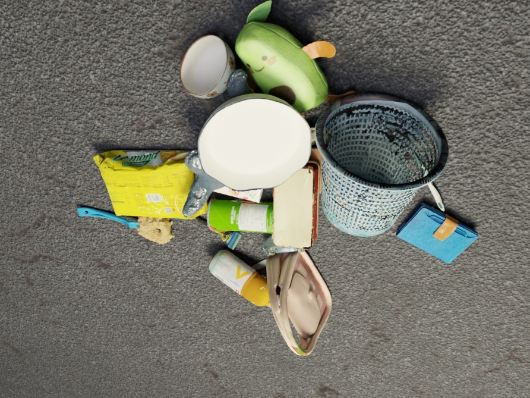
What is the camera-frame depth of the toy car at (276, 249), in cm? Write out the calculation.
Opposite edges: (266, 255), (302, 249)
True span across the line of sight ≈ 8.1 cm
Span in pixels = sqrt((302 - 266)^2 + (255 - 249)^2) = 36 px
Focal length ≈ 550 px
Depth = focal length * true span / span in pixels = 550 * 8.1 / 36 = 123.8 cm
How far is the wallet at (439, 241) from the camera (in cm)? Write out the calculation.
Opposite edges: (408, 218), (466, 248)
True span across the line of sight ≈ 13.5 cm
Span in pixels = sqrt((466 - 408)^2 + (248 - 218)^2) = 65 px
Depth = focal length * true span / span in pixels = 550 * 13.5 / 65 = 114.2 cm
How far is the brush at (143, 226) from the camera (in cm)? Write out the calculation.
Opposite edges: (78, 215), (170, 229)
True span across the line of sight ≈ 22.6 cm
Span in pixels = sqrt((170 - 78)^2 + (229 - 215)^2) = 93 px
Depth = focal length * true span / span in pixels = 550 * 22.6 / 93 = 133.7 cm
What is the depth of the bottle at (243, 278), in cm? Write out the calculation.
Opposite edges: (211, 260), (270, 305)
True span across the line of sight ≈ 17.5 cm
Span in pixels = sqrt((270 - 211)^2 + (305 - 260)^2) = 74 px
Depth = focal length * true span / span in pixels = 550 * 17.5 / 74 = 130.1 cm
